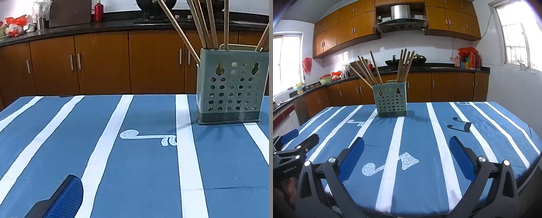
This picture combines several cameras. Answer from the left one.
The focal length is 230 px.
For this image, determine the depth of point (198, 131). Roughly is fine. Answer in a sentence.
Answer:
From the viewpoint of this photo, point (198, 131) is 0.38 m away.
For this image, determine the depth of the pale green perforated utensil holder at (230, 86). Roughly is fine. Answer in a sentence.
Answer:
From the viewpoint of this photo, the pale green perforated utensil holder at (230, 86) is 0.38 m away.
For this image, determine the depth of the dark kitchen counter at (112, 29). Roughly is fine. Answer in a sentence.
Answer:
From the viewpoint of this photo, the dark kitchen counter at (112, 29) is 1.44 m away.
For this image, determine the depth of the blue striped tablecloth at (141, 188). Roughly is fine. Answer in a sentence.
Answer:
From the viewpoint of this photo, the blue striped tablecloth at (141, 188) is 0.27 m away.
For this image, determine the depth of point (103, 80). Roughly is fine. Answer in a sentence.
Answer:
From the viewpoint of this photo, point (103, 80) is 1.59 m away.
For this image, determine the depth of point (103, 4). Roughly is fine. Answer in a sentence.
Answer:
From the viewpoint of this photo, point (103, 4) is 1.89 m away.
